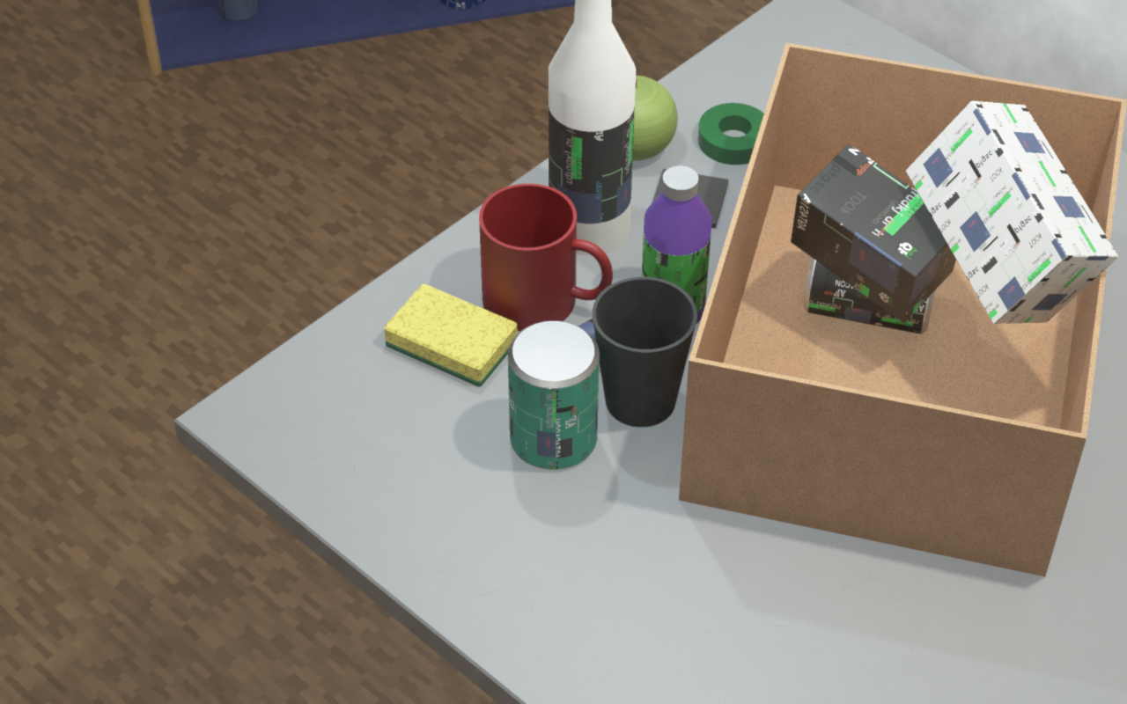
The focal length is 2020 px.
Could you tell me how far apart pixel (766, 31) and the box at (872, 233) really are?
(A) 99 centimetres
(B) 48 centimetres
B
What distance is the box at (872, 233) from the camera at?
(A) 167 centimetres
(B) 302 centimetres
A
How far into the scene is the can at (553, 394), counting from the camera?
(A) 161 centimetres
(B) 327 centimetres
A
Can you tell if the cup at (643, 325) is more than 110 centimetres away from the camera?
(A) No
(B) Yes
B
